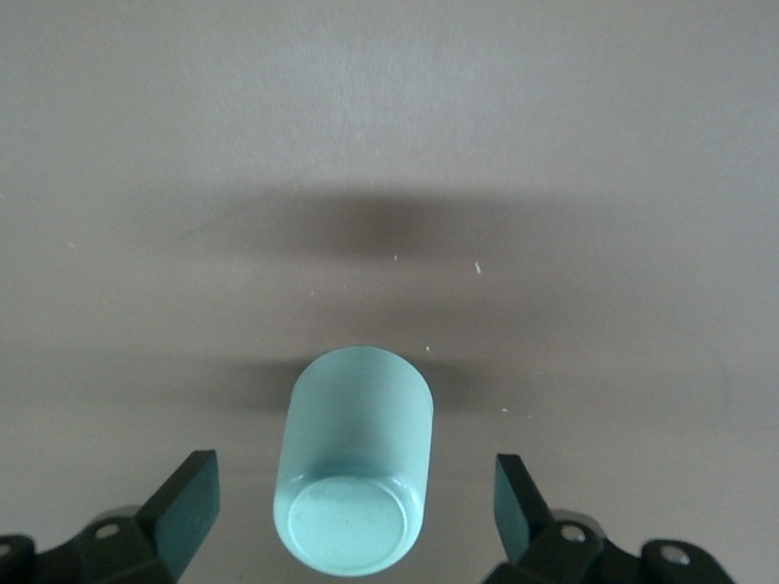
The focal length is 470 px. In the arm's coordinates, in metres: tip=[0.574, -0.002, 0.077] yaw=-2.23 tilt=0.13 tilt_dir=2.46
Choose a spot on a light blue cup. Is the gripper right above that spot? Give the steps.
Light blue cup: at (358, 432)
Going straight down, the gripper lands at: (361, 465)
Gap right in the image ≈ -0.002 m
Gap up in the image ≈ 0.003 m
Image right, in the arm's axes = (cos(yaw), sin(yaw)) = (cos(-2.23), sin(-2.23)) = (-0.612, -0.790)
Image up, in the arm's axes = (-sin(yaw), cos(yaw)) = (0.790, -0.612)
Move = gap right × image right + gap up × image up = -0.002 × (-0.612, -0.790) + 0.003 × (0.790, -0.612) = (0.004, 0.000) m
New position = tip + move = (0.574, -0.002) + (0.004, 0.000) = (0.578, -0.002) m
Length of the move = √(0.004² + 0.000²) = 0.004 m
Lined up (within 0.02 m)? 0.004 < 0.02, so yes
